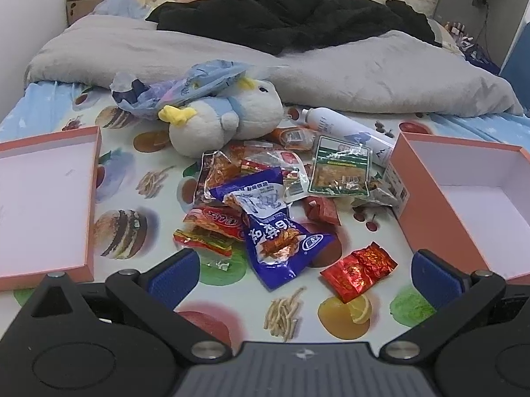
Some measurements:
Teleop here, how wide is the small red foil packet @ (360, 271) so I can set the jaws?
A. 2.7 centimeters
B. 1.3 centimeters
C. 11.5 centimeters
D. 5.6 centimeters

D

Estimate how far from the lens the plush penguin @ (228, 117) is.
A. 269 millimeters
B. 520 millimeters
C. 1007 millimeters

B

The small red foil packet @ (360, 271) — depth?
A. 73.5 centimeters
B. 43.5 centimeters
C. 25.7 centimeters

B

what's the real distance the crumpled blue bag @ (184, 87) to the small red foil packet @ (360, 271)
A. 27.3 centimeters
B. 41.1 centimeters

B

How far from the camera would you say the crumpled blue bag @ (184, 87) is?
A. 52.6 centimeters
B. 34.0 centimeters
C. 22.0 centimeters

A

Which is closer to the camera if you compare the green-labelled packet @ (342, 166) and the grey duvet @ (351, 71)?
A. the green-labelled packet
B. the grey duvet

A

